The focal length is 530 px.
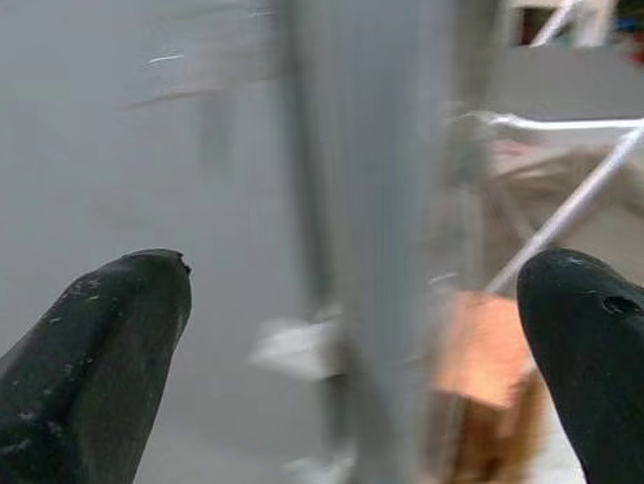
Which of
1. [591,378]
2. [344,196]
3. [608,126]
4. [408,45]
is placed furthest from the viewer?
[608,126]

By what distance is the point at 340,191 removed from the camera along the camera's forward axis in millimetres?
181

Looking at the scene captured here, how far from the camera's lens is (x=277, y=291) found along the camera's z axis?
0.225 metres

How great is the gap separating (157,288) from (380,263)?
121mm

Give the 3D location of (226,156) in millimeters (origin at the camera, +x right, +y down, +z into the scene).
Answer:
(-33, -30, 185)

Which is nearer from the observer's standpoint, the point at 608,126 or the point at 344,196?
the point at 344,196

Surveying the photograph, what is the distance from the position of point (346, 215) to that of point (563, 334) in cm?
10.7

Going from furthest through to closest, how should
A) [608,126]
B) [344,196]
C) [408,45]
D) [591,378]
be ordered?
1. [608,126]
2. [344,196]
3. [408,45]
4. [591,378]

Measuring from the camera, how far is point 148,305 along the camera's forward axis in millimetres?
83

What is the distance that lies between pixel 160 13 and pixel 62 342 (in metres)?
0.123

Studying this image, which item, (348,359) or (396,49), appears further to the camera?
(348,359)

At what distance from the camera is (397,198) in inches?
7.01

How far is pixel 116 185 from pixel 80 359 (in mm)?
167

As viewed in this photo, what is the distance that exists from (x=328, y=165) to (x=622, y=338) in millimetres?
117

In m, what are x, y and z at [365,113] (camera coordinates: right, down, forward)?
(0.013, -0.038, 0.159)

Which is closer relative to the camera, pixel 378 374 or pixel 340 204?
pixel 340 204

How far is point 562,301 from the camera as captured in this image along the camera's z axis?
3.43 inches

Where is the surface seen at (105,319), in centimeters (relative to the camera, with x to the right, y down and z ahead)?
(-2.9, 1.0, 7.0)

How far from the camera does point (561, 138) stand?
0.900m

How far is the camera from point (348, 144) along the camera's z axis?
0.168 m

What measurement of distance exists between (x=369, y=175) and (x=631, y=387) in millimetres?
115

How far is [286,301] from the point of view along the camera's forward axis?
0.746 feet

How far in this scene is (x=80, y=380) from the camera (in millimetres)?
62
